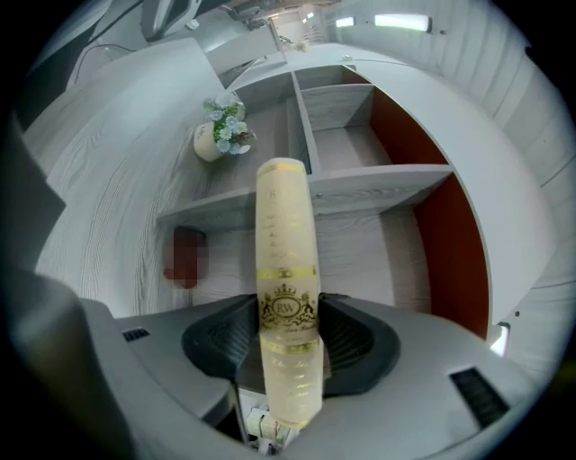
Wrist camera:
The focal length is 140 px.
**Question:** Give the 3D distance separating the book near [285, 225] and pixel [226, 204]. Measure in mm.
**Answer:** roughly 147 millimeters

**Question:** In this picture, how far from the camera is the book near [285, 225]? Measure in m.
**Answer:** roughly 0.094 meters

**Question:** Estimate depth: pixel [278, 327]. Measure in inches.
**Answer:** roughly 2.9 inches

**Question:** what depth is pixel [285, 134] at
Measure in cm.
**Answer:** roughly 40.3 centimeters

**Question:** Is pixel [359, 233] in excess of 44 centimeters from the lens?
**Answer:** no

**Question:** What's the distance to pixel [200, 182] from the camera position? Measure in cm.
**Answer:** roughly 37.2 centimeters

